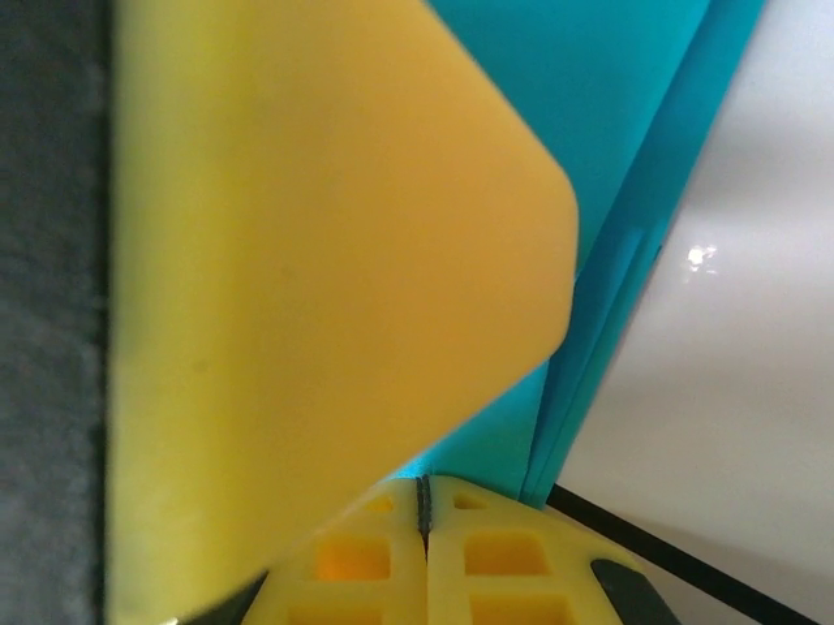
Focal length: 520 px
[request] What is the separation between the fingertips and the cyan-blue paper at (587, 68)? I need it in centimeters. Format: JSON
[reply] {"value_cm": 7.4}
